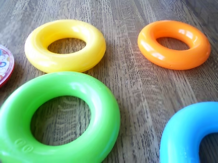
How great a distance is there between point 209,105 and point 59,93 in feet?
0.375

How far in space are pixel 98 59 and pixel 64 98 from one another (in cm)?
5.5

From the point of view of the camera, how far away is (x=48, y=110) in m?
0.156

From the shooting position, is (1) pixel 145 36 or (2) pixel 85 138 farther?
(1) pixel 145 36

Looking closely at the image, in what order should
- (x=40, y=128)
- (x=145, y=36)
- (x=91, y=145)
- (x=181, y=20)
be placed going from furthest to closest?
(x=181, y=20), (x=145, y=36), (x=40, y=128), (x=91, y=145)

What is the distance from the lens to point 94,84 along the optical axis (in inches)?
5.68

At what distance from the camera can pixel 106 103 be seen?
131mm

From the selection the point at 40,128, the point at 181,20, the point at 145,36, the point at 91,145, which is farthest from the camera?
the point at 181,20

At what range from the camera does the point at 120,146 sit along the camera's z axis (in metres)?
0.129

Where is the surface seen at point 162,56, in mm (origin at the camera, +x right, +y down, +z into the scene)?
(56, -21, 183)

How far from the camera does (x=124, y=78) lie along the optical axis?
0.185 meters

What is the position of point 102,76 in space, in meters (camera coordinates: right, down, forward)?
(-0.004, -0.001, 0.187)

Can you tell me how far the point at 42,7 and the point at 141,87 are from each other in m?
0.236

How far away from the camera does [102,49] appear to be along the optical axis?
7.87 inches

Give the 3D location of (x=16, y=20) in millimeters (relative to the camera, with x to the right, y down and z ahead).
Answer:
(-137, -87, 276)

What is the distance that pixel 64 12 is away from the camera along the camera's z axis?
0.298 m

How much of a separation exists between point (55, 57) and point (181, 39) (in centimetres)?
15.5

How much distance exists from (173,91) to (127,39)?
0.102m

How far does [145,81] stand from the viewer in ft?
0.591

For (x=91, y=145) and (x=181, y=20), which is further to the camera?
(x=181, y=20)

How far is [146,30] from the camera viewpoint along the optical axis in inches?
8.48

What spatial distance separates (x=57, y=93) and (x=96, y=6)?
215 millimetres

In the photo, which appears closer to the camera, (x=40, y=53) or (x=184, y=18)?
(x=40, y=53)
